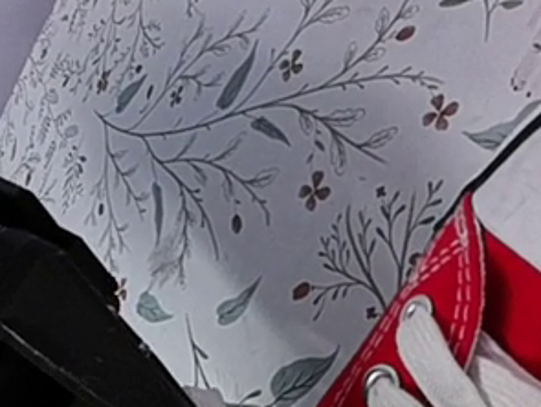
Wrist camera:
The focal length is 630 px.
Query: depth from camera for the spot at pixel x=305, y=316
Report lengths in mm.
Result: 206 millimetres
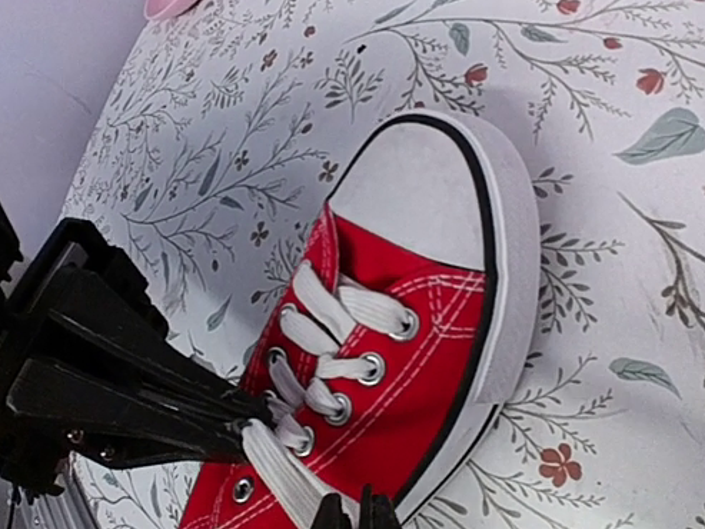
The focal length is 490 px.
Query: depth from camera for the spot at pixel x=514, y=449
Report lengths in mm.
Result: 148 millimetres
